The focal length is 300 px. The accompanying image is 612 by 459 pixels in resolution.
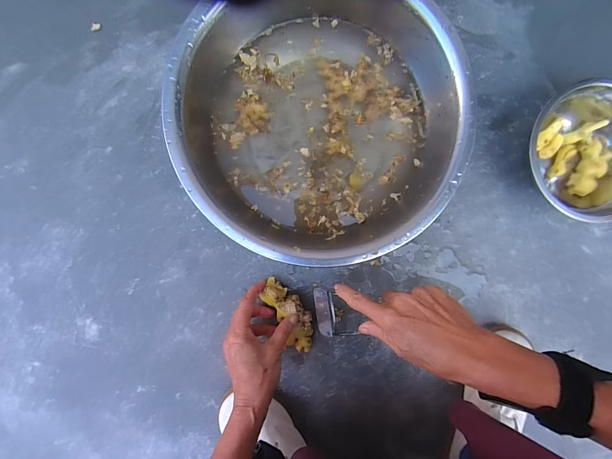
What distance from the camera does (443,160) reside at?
1.091 feet

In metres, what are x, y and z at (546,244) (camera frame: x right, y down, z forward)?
(0.348, 0.021, 0.416)

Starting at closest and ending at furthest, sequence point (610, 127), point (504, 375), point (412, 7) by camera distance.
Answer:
1. point (504, 375)
2. point (412, 7)
3. point (610, 127)

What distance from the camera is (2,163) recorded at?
0.40m

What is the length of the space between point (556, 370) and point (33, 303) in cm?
59.1

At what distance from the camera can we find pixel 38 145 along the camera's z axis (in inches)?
15.71

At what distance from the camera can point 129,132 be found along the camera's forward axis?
40.4 centimetres

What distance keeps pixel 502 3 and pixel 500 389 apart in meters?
0.48

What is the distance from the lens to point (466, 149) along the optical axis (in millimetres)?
313

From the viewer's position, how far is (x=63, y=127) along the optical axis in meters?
0.40

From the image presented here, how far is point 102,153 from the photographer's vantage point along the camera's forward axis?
40.1 centimetres

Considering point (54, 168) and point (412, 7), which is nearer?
point (412, 7)

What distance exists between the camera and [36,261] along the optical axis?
1.340 feet

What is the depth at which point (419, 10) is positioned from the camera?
1.004 ft

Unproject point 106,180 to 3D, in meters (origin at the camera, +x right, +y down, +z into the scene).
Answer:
(-0.262, -0.066, 0.401)

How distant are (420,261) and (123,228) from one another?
40.9 centimetres

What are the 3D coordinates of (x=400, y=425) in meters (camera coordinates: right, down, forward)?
(0.137, 0.279, 0.428)

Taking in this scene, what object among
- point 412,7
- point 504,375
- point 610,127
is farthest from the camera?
point 610,127

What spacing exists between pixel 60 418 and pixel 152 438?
123 millimetres

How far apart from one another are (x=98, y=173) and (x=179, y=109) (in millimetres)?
174

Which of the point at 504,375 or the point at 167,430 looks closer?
the point at 504,375

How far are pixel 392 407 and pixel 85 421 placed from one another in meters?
0.42

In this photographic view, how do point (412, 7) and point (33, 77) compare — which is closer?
point (412, 7)
